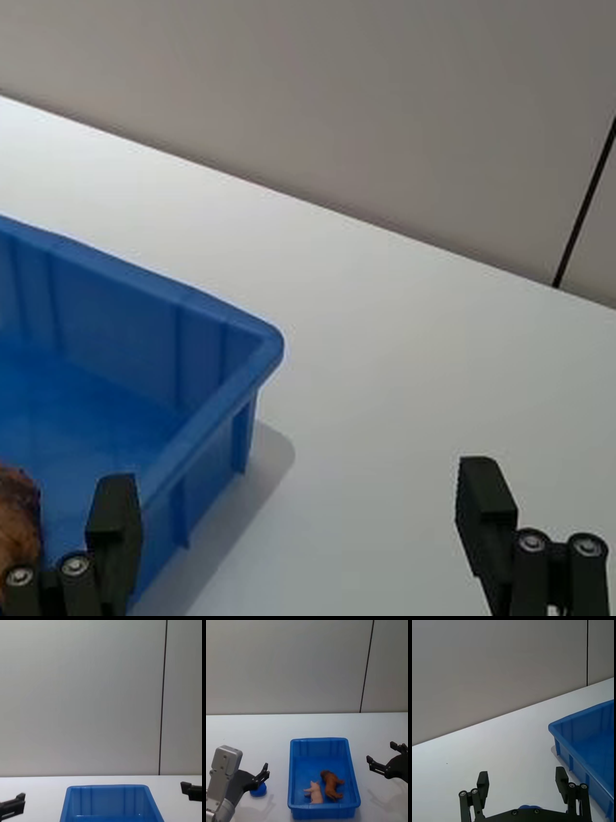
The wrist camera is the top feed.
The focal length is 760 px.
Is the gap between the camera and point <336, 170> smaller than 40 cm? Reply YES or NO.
NO
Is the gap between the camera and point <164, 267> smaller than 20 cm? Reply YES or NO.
NO
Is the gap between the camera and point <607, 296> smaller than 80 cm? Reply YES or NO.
YES
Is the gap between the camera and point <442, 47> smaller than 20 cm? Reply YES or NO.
NO
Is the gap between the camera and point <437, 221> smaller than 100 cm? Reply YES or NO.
YES
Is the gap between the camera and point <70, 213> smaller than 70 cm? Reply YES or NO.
YES
